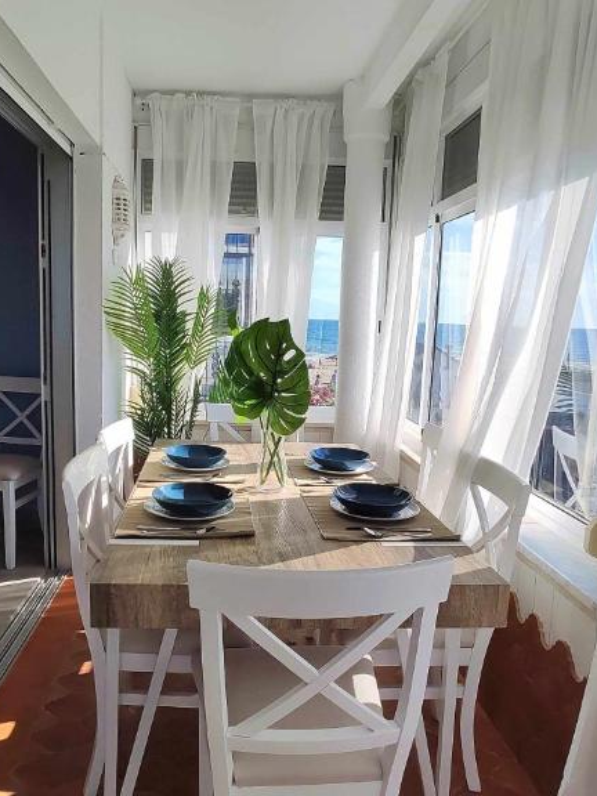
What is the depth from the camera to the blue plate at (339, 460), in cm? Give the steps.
Opposite edges: (308, 458), (370, 458)
Physical size parallel to the image plane ≈ 22.2 cm
Size in pixels = 370 − 308 = 62 px
Focal length ≈ 630 px
Depth = focal length × physical size / size in pixels = 630 × 22.2 / 62 = 225.6 cm
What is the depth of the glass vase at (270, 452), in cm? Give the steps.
Opposite edges: (267, 424), (267, 486)
Physical size parallel to the image plane ≈ 20.0 cm
Size in pixels = 486 − 424 = 62 px
Depth = focal length × physical size / size in pixels = 630 × 20.0 / 62 = 203.2 cm
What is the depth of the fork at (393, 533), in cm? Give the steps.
Opposite edges: (346, 529), (429, 534)
Physical size parallel to the image plane ≈ 21.3 cm
Size in pixels = √((429 − 346)² + (534 − 529)²) = 83 px
Depth = focal length × physical size / size in pixels = 630 × 21.3 / 83 = 161.7 cm
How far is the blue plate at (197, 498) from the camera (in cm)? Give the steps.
Opposite edges: (150, 500), (233, 500)
Physical size parallel to the image plane ≈ 22.8 cm
Size in pixels = 233 − 150 = 83 px
Depth = focal length × physical size / size in pixels = 630 × 22.8 / 83 = 173.1 cm
